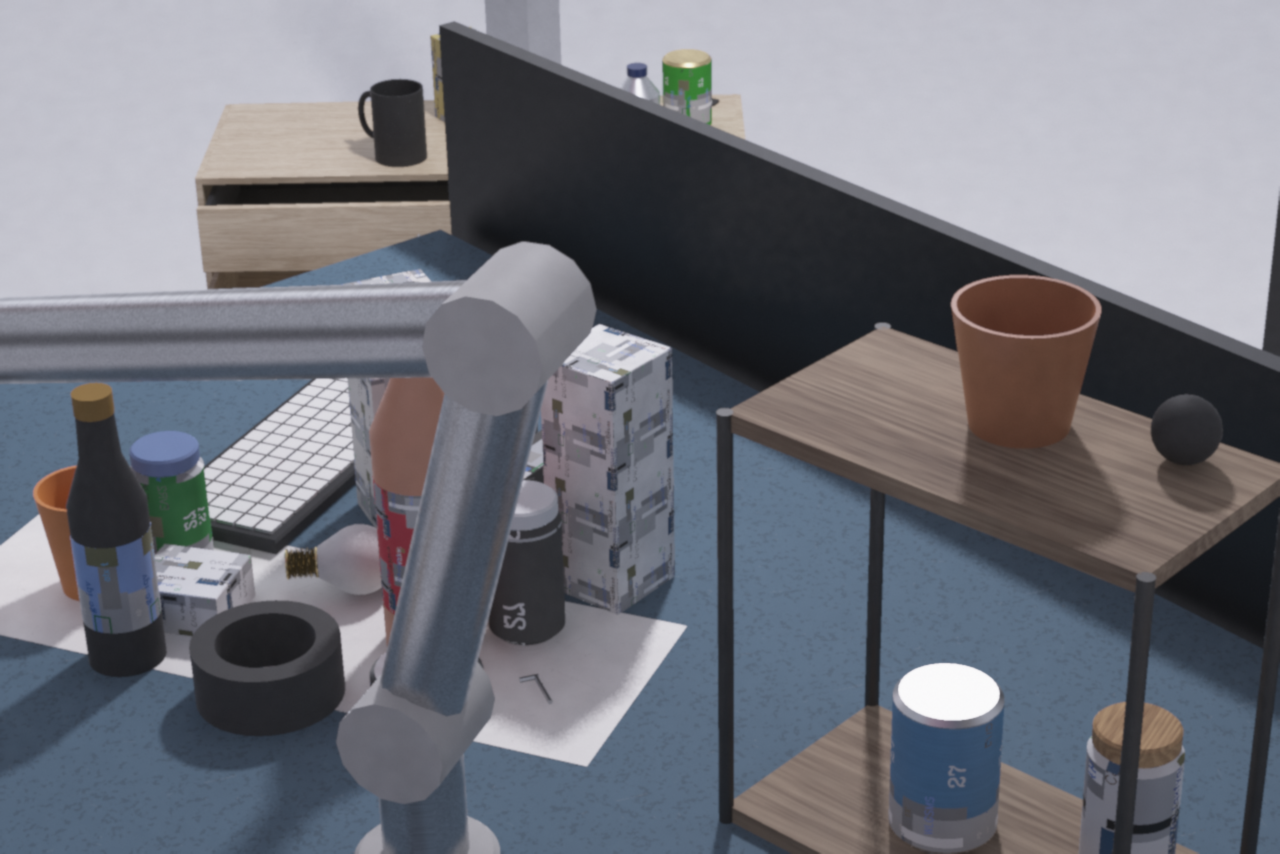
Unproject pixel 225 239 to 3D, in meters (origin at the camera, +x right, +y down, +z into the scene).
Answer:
(-0.593, -0.268, 3.527)

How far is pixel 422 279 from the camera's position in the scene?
2.038 metres

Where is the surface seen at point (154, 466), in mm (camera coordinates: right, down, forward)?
(-389, 32, 1979)

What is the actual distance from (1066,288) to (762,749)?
448 millimetres

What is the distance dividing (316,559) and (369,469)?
0.120 m

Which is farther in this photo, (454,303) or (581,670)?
(581,670)

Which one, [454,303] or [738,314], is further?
[738,314]

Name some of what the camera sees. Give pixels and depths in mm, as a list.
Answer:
- cup (1023, 370): 1487 mm
- box (612, 467): 1899 mm

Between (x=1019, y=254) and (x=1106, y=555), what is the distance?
65.7cm

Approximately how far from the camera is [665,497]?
6.454ft

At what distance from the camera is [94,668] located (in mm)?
1904

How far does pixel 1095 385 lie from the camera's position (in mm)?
1984

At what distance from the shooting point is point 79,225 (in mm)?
4883

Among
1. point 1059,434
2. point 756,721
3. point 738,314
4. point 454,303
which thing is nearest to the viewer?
point 454,303

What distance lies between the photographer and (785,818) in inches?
66.99

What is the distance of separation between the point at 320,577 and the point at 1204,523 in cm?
80.2

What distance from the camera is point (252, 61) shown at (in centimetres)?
572.5

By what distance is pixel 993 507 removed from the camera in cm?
145.9
